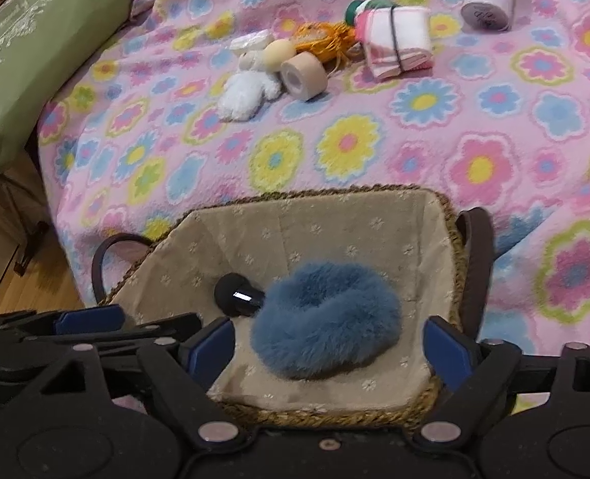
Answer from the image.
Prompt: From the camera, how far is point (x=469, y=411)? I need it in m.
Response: 0.059 meters

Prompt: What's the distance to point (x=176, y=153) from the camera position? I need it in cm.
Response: 39.3 centimeters

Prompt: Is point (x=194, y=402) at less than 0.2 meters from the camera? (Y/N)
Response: Y

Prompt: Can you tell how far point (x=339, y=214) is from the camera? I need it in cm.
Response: 29.3 centimeters

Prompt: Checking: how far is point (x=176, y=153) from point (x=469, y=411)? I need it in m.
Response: 0.391 meters

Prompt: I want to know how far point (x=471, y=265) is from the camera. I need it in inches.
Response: 6.4 inches

